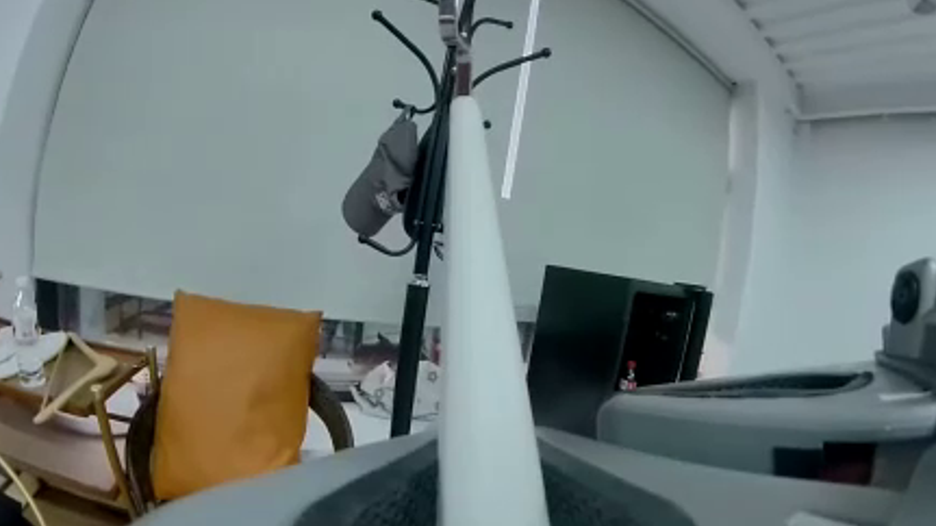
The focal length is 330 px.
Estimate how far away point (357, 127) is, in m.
1.00
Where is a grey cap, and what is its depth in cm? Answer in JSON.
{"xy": [376, 198], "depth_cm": 67.5}
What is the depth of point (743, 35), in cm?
159.0
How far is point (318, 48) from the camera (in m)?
0.91
